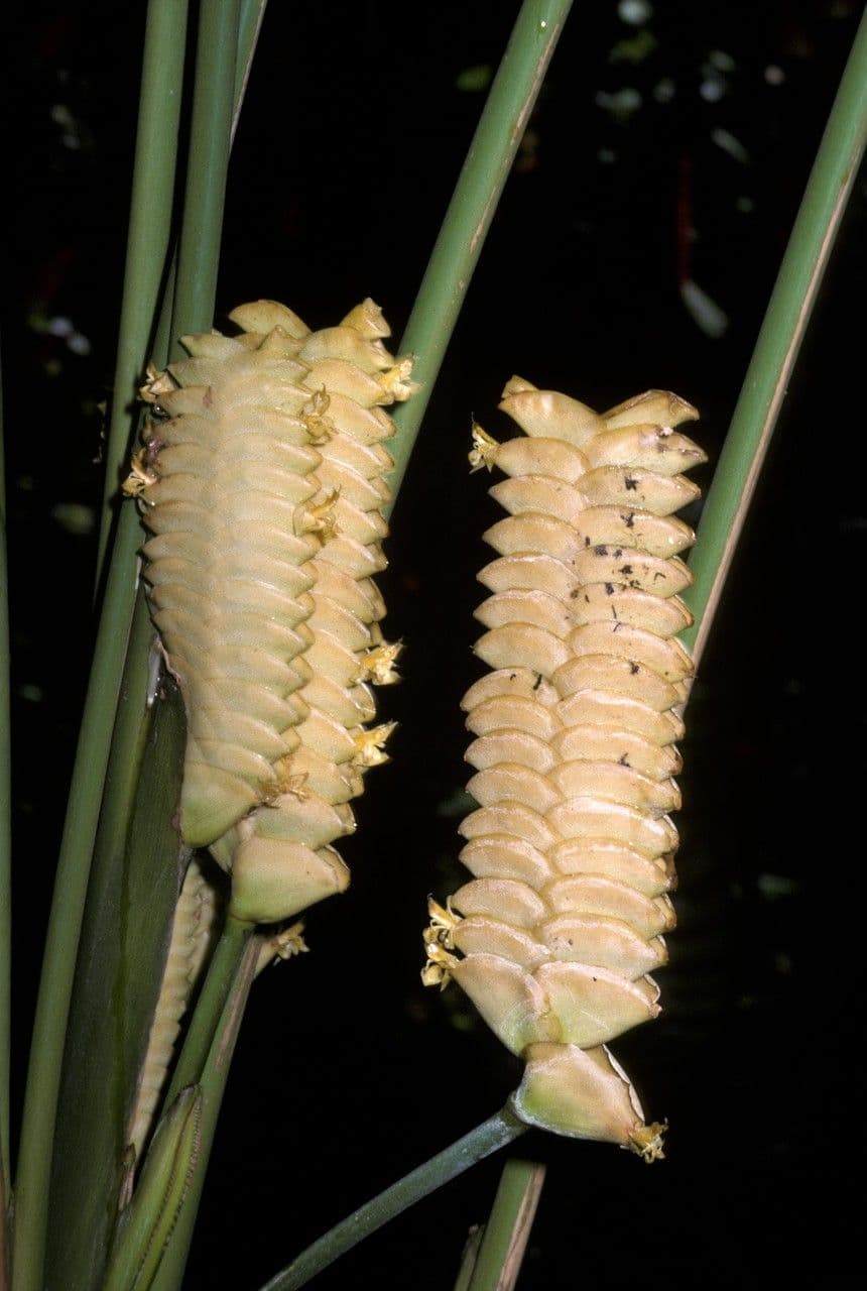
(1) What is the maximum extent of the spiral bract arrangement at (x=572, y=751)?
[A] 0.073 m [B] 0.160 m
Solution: B
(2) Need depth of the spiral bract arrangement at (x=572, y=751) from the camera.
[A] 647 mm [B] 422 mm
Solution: B
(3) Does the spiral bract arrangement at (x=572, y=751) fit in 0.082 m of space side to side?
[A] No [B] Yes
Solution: B
